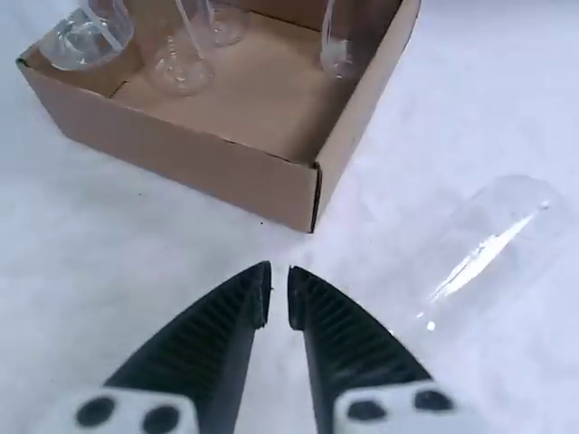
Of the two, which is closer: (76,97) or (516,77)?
(76,97)

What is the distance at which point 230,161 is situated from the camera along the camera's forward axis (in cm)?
17.8

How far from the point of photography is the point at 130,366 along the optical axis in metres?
0.087

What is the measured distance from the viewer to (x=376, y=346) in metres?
0.095

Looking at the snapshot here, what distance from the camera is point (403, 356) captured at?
3.58 inches

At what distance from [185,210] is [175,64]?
0.111 meters

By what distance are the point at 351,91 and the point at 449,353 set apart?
0.542 ft

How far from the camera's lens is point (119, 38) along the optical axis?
239 millimetres

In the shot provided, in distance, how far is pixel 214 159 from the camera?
182 millimetres

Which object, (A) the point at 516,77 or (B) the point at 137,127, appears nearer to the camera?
(B) the point at 137,127

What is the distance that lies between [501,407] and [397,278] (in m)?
0.066

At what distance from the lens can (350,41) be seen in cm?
26.6

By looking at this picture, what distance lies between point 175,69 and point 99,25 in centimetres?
4.9

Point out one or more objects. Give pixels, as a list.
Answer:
- clear uncapped bottle (488, 244)

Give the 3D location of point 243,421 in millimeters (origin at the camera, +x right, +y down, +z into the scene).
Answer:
(-21, 80, 160)

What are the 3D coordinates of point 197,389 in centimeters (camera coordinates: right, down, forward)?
(-2.0, 3.4, 8.1)

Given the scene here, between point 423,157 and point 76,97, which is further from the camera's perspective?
point 423,157

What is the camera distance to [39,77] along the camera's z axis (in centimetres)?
18.8
